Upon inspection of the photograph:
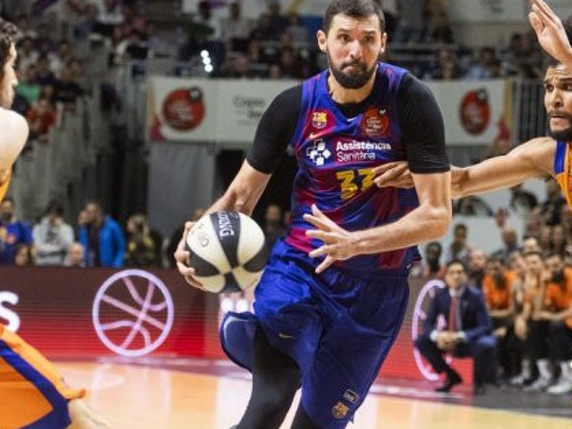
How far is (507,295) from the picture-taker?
15.8 metres

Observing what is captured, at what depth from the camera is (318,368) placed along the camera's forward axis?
6.15 meters

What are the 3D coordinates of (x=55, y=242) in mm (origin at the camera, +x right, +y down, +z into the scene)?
(-2872, 349, 18997)

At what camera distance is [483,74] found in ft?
70.8

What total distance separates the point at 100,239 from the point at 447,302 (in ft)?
19.4

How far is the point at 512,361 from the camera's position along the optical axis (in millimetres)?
15709

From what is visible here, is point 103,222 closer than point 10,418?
No

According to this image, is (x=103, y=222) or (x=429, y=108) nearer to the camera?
(x=429, y=108)

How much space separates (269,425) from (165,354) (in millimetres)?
12634

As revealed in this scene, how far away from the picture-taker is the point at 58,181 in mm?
21653

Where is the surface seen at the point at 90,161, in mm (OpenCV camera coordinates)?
(-2897, -780, 22649)

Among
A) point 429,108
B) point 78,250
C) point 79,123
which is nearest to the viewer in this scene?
point 429,108

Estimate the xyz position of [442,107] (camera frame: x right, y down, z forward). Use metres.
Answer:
(2.21, -1.51, 21.43)

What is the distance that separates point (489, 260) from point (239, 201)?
10.1m

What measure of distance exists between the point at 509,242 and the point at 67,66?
7.73 metres

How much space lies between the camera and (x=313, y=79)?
630cm

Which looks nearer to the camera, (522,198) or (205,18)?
(522,198)

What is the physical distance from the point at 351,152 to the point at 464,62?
1660 centimetres

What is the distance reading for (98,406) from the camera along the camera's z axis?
40.9 ft

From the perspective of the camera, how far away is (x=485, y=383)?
14.9 metres

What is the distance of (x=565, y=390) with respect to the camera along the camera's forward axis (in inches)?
584

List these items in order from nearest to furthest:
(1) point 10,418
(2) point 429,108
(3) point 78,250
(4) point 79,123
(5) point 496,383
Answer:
(1) point 10,418, (2) point 429,108, (5) point 496,383, (3) point 78,250, (4) point 79,123

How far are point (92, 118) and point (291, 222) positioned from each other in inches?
646
